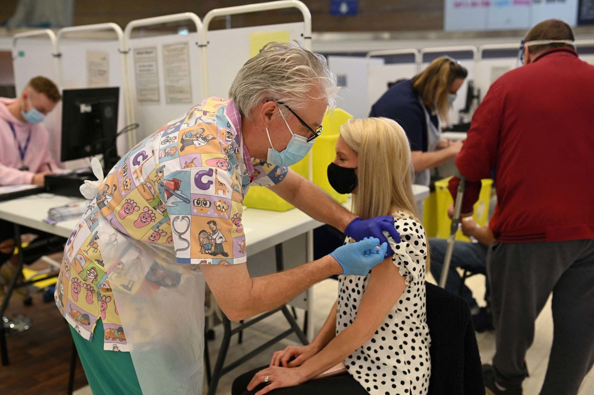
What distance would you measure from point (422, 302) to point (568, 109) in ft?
2.91

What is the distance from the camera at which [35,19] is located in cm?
567

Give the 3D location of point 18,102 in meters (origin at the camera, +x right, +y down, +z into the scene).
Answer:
(-1.71, -0.58, 3.09)

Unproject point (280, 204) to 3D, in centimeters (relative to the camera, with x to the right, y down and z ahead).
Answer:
(-7, 3, 222)

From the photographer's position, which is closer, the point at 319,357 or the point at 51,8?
the point at 319,357

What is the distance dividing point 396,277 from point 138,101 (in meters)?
2.23

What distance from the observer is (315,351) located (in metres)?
1.49

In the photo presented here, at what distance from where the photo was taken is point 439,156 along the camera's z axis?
273 centimetres

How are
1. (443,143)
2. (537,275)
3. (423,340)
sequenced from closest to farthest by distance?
1. (423,340)
2. (537,275)
3. (443,143)

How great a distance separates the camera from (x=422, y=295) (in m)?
1.33

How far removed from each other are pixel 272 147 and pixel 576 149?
43.7 inches

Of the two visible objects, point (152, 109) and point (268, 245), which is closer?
point (268, 245)

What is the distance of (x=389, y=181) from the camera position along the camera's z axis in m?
1.40

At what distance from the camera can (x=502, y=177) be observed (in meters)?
1.85

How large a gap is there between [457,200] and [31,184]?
2.23m

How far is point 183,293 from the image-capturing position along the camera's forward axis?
4.19 feet

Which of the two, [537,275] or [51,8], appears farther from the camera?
[51,8]

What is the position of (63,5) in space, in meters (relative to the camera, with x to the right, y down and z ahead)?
(-2.73, -2.25, 5.88)

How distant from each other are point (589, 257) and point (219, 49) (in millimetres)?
1829

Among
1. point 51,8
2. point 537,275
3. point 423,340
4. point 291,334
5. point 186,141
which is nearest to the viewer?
point 186,141

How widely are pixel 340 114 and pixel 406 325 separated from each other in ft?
4.09

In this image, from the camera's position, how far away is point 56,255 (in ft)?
12.7

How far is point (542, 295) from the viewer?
73.1 inches
